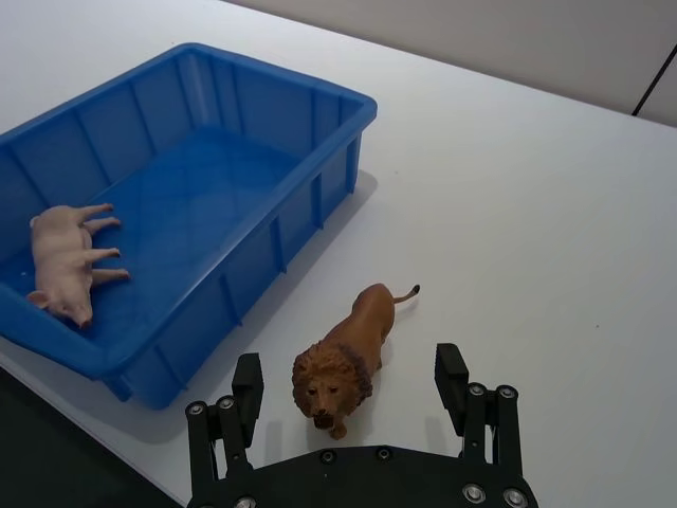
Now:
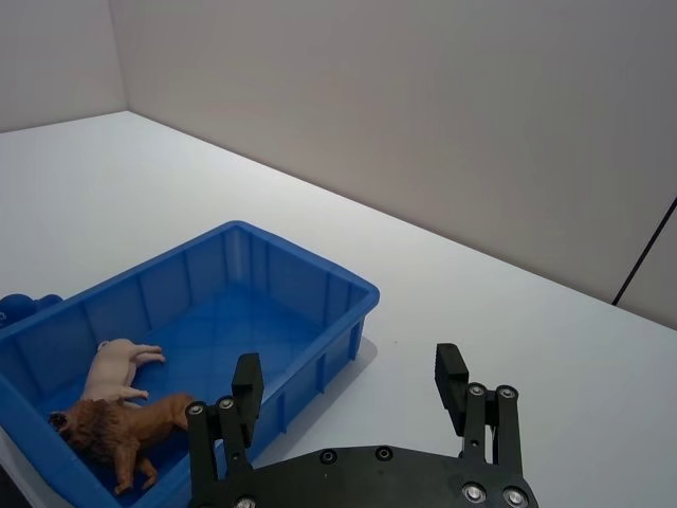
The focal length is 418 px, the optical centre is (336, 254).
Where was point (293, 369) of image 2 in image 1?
[285, 192]
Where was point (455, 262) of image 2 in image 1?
[454, 86]
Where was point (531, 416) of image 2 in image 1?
[553, 231]
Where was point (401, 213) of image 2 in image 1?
[387, 37]
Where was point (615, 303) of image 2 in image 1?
[635, 113]
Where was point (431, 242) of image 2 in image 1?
[424, 67]
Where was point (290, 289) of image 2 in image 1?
[268, 123]
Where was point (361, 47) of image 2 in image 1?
out of view
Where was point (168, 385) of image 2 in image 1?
[142, 240]
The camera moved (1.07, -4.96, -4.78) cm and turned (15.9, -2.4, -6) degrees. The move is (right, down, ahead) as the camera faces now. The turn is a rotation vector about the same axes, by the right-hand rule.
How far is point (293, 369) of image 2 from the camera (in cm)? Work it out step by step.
In image 1: (285, 192)
Lens distortion: small
With the camera's turn undone = (285, 192) rotated by (-15.9, 2.4, 6) degrees = (304, 305)
Shift in y = 305 - 369 = -64 px
Pixels from centre = 305 - 254 = 51 px
Depth = (focal length * move down - pixels from centre * move ahead) / shift = (418 * (-4.96) - 51 * (-4.78)) / (-64) = (-2073.28 - (-243.78)) / (-64) = -1829.5 / (-64) = 28.6 cm
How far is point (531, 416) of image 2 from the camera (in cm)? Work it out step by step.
In image 1: (553, 231)
Lens distortion: small
With the camera's turn undone = (553, 231) rotated by (-15.9, 2.4, 6) degrees = (578, 375)
Shift in x = 578 - 531 = 47 px
Pixels from centre = 578 - 336 = 242 px
Depth = (focal length * move right - pixels from centre * move ahead) / shift = (418 * 1.07 - 242 * (-4.78)) / 47 = (447.26 - (-1156.76)) / 47 = 1604.02 / 47 = 34.1 cm
